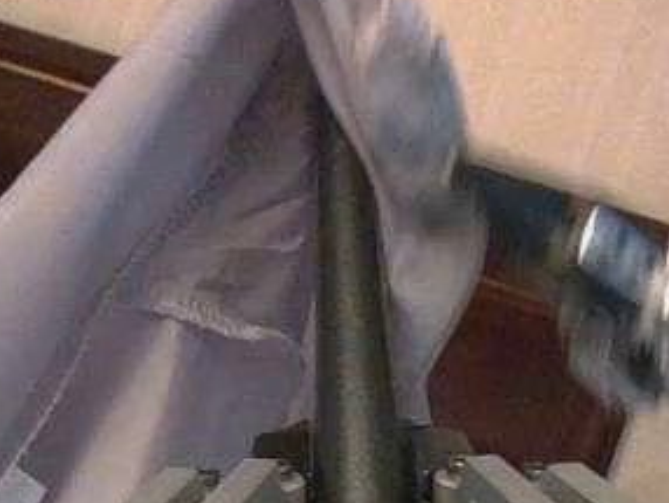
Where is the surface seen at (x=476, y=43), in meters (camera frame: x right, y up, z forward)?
(0.278, 0.412, 1.833)

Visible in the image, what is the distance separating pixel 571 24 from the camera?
5.881 ft

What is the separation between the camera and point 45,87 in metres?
1.98

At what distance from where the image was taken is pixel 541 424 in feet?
5.66

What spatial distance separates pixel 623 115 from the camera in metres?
1.76

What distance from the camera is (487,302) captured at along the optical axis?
1.74 m

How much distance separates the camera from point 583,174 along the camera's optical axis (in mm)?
1773

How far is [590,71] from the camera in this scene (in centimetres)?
178.1

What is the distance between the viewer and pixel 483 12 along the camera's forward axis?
6.011 feet
